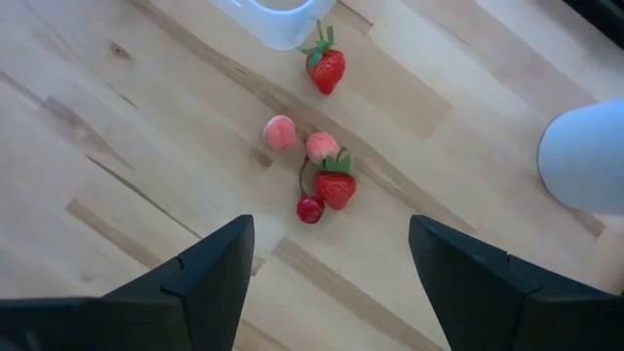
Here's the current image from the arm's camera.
**What's the distance between the gripper's fingertips and the stem near (306,160)? Use cm. Tell me briefly.**
Distance from the fingertips to the stem near (306,160): 16.0 centimeters.

**What's the distance between the gripper's fingertips and the red cherry near (310,206)? Use cm. Reply in plain English.**
Distance from the fingertips to the red cherry near (310,206): 13.9 centimeters.

